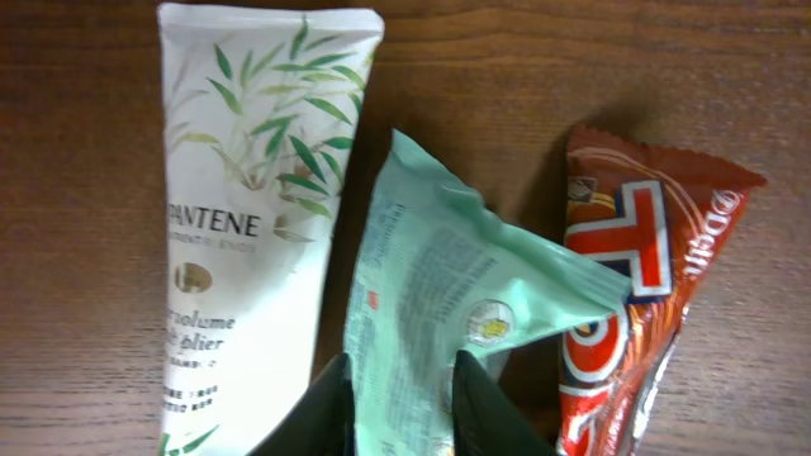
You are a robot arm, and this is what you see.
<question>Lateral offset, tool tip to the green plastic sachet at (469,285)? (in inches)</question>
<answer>right: 0.6 inches</answer>
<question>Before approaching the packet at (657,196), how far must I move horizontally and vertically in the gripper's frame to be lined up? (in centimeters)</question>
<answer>right: 7.1 centimeters, then up: 3.0 centimeters</answer>
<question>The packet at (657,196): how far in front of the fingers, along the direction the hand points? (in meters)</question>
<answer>0.037 meters</answer>
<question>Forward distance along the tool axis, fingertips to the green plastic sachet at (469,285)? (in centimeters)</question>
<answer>0.9 centimeters</answer>
